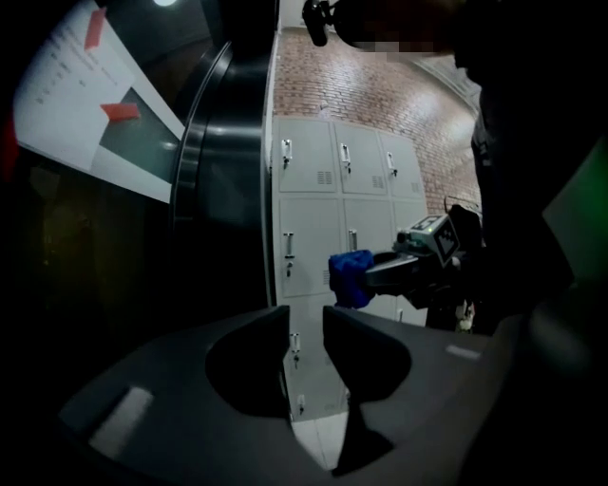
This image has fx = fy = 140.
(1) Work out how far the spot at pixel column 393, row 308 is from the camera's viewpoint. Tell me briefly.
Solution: It's roughly 638 mm from the lens.
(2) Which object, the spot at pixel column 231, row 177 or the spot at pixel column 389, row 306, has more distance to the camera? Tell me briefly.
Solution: The spot at pixel column 389, row 306 is deeper.
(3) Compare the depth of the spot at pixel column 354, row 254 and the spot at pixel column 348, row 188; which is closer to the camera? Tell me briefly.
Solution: The spot at pixel column 354, row 254 sits closer.
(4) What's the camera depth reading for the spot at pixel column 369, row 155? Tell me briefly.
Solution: Around 655 mm.
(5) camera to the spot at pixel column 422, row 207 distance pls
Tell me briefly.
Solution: 682 mm from the camera.
